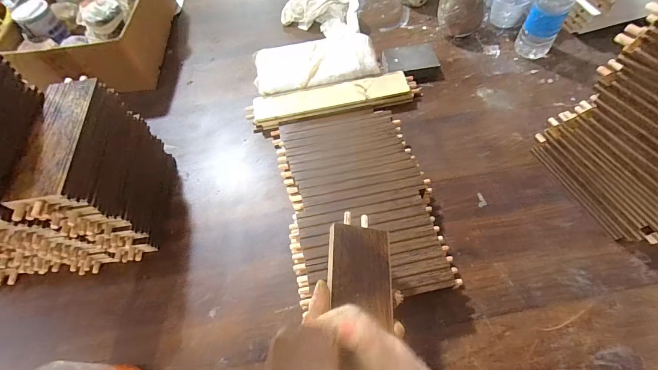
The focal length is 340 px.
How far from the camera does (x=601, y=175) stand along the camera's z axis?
461 millimetres

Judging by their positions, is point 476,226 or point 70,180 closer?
point 70,180

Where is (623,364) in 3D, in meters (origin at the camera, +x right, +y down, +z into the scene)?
(0.353, 0.216, 0.403)

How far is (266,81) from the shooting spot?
0.619 metres

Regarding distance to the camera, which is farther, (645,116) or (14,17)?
(14,17)

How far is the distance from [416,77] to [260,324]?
1.663ft

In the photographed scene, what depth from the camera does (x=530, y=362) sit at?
16.35 inches

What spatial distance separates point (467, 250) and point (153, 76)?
67.3 centimetres

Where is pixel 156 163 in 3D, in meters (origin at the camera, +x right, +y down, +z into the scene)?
(-0.278, -0.035, 0.543)

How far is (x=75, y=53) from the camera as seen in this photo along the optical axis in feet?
1.955

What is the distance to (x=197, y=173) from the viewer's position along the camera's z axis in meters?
0.586

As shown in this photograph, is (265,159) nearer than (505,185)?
No

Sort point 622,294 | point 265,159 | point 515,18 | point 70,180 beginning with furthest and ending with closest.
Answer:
1. point 515,18
2. point 265,159
3. point 622,294
4. point 70,180

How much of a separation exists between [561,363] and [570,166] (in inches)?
10.75

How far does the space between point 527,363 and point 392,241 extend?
219 millimetres

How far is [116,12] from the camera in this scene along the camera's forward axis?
60.2cm

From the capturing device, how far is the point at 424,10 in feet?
2.500

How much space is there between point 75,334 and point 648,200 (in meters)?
0.781

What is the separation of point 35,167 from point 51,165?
1.6 cm

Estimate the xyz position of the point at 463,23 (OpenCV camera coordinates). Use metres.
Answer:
(0.267, -0.320, 0.666)

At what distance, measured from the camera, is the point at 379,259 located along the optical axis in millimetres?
355

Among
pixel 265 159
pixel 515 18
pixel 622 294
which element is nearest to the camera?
pixel 622 294

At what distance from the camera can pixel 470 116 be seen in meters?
0.600
